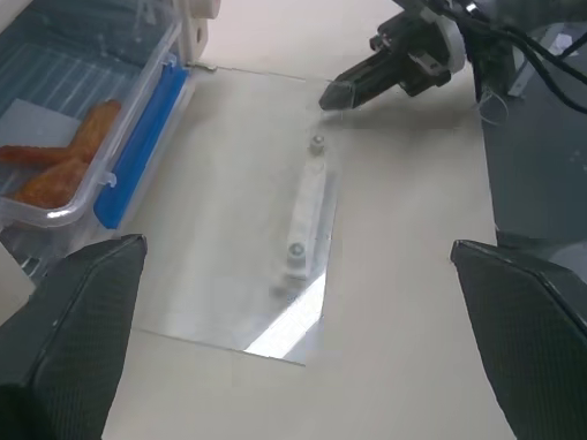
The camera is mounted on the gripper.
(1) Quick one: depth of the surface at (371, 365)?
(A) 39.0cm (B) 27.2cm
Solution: B
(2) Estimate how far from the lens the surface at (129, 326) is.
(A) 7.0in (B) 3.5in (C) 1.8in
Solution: B
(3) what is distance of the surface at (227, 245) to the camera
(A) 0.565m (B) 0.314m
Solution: B
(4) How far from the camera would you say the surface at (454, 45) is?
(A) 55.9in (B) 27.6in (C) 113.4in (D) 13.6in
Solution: D
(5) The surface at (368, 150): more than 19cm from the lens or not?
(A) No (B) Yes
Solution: B
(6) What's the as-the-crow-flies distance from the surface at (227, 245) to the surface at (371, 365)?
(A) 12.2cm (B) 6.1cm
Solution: A
